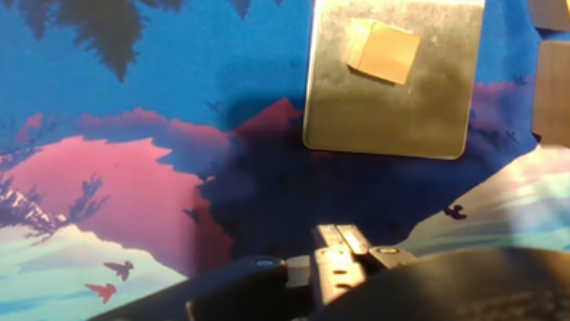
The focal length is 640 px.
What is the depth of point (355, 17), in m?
0.404
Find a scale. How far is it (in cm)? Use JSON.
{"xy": [398, 2], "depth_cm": 40.3}
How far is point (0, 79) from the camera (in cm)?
41.7
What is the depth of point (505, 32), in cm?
41.8
